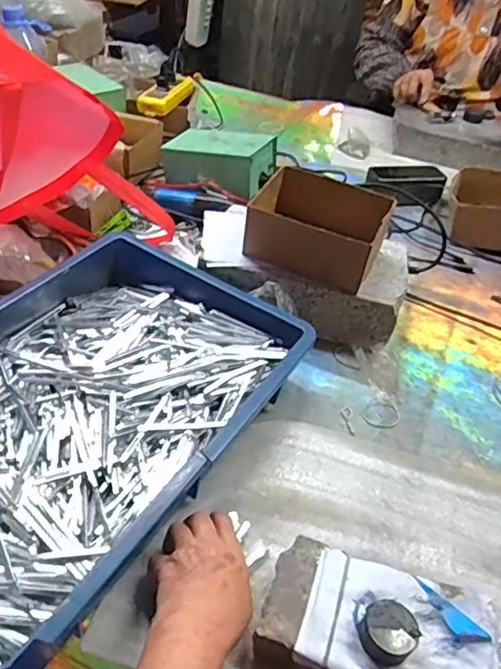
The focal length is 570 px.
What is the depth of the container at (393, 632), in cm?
41.8
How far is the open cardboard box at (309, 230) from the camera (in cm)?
70.0
